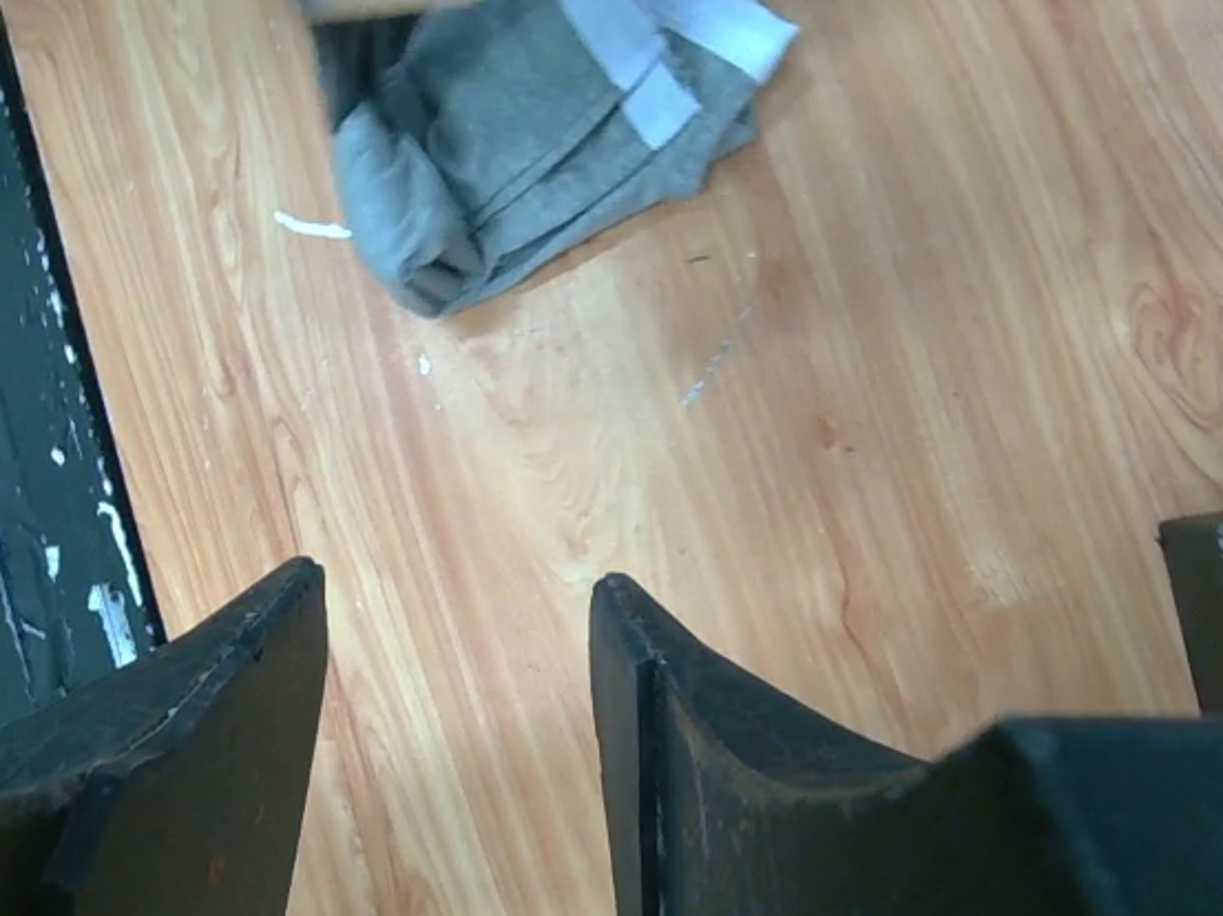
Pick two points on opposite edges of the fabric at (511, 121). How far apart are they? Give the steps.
Actual size ≈ 14.5 cm
Opposite edges: (340, 186), (781, 21)
Apparent size = sqrt((781 - 340)^2 + (186 - 21)^2) = 471 px
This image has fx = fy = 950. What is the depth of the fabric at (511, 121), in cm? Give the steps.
Depth = focal length * actual size / apparent size = 950 * 14.5 / 471 = 29.2 cm
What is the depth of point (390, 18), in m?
0.265
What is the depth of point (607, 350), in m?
0.327
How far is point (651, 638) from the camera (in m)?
0.109
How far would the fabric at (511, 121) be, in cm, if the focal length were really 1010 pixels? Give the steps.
Depth = focal length * actual size / apparent size = 1010 * 14.5 / 471 = 31.1 cm
